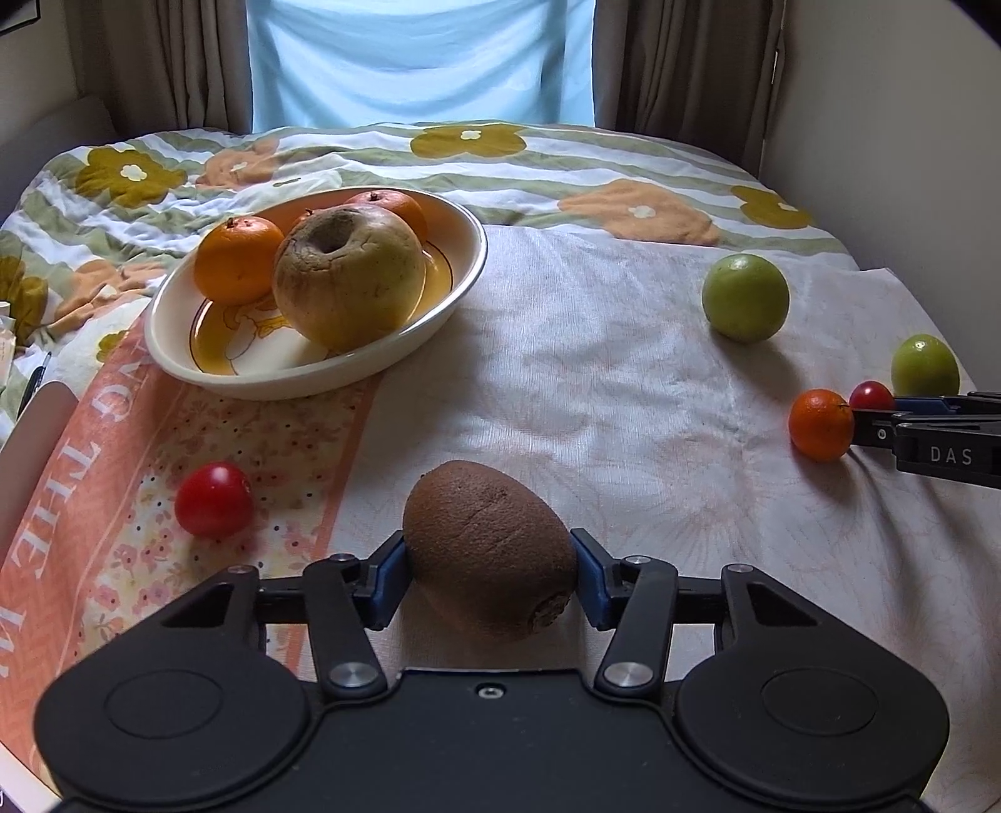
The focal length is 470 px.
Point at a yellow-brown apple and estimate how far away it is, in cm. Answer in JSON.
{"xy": [351, 275], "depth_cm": 17.7}
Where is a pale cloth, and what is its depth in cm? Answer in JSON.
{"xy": [594, 388], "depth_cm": 21.7}
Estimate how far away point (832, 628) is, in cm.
6.2
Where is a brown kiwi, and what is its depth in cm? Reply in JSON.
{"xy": [490, 546], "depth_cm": 11.9}
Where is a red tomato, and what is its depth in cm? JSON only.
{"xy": [215, 500], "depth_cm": 15.3}
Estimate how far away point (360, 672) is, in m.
0.062
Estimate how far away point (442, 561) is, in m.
0.121
